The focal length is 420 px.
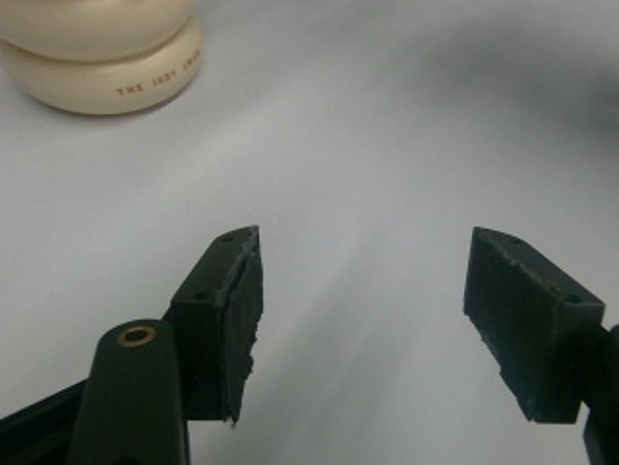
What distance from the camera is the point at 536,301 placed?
0.073 m

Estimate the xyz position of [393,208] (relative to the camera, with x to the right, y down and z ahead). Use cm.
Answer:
(4.4, -1.3, 21.9)

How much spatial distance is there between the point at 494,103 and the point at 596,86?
97mm

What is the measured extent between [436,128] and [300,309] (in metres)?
0.147

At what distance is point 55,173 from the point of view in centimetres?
20.8

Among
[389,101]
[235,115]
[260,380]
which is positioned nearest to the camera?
[260,380]

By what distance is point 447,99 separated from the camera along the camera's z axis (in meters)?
0.273

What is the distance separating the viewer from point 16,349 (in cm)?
16.3

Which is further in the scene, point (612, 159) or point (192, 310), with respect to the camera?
point (612, 159)

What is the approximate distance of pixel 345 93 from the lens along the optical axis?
26.4 centimetres

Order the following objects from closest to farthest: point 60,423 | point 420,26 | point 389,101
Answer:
1. point 60,423
2. point 389,101
3. point 420,26

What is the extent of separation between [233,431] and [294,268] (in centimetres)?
7.2

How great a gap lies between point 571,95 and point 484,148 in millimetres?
102

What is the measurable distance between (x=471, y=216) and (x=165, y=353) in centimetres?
19.3

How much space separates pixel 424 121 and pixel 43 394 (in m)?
0.235

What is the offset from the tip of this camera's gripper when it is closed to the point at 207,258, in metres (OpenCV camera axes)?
(-0.036, -0.002, -0.025)

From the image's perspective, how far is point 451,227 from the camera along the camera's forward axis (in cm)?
21.7

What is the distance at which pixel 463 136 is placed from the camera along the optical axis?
25.6cm

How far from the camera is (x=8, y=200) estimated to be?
19.8cm

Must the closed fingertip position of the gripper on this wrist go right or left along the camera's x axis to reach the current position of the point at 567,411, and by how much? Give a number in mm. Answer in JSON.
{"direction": "right", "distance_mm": 31}

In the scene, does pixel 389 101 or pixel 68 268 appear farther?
pixel 389 101

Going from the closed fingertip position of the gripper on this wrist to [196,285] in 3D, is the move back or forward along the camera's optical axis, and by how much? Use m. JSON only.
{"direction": "back", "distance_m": 0.036}

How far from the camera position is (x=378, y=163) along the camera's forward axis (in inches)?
9.25

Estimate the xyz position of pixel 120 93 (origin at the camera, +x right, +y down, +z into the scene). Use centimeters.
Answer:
(-9.4, -6.9, 21.4)

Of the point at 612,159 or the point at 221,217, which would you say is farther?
the point at 612,159

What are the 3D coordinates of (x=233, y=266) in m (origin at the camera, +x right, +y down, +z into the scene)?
(-0.015, 0.007, 0.084)

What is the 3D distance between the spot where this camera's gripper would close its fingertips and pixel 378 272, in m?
0.087
